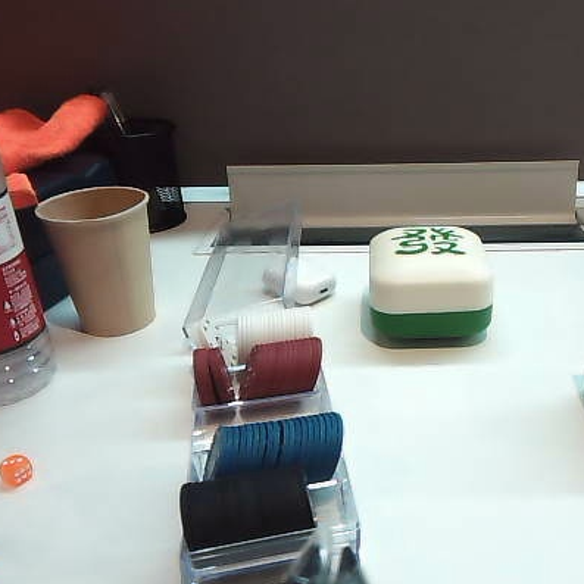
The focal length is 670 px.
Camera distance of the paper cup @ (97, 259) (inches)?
18.2 in
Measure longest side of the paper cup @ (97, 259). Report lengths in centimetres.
10.9 cm
